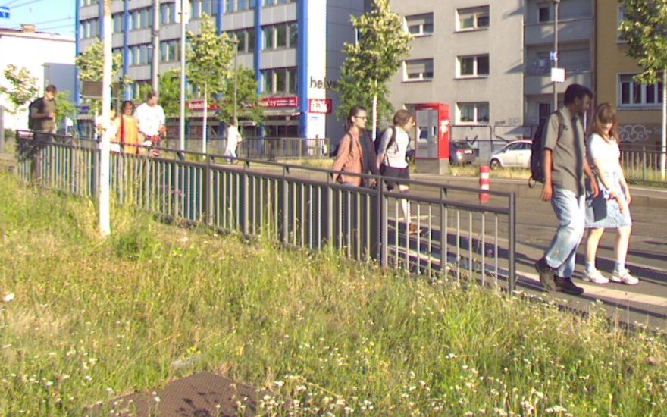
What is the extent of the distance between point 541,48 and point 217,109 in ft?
96.5

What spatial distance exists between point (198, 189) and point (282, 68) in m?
47.5

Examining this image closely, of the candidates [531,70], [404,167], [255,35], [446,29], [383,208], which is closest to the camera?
[383,208]

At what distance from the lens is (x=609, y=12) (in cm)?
3710

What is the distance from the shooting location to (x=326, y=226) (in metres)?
7.63

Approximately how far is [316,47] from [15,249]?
158 ft

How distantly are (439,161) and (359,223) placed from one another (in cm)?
1442

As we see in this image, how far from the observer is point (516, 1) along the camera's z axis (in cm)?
4089

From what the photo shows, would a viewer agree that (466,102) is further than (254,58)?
No

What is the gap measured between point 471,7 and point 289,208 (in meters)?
38.1

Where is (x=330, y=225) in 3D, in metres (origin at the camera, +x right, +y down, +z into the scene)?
(-0.03, 0.16, 7.49)

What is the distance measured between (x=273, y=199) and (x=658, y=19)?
1325 centimetres

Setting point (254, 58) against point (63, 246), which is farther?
point (254, 58)

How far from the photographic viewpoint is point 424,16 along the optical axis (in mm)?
45830

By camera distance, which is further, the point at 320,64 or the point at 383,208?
the point at 320,64

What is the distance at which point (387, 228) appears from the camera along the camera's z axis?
23.0 ft

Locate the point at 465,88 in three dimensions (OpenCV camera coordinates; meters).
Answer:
(7.87, -6.87, 43.85)

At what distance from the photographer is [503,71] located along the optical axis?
137ft

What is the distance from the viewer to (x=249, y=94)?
2027 inches

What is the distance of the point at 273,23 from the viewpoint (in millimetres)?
56339

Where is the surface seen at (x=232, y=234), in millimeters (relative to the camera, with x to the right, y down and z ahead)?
(-1049, 254, 8158)

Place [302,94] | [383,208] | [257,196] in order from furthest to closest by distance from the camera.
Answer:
1. [302,94]
2. [257,196]
3. [383,208]

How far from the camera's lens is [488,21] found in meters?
42.3
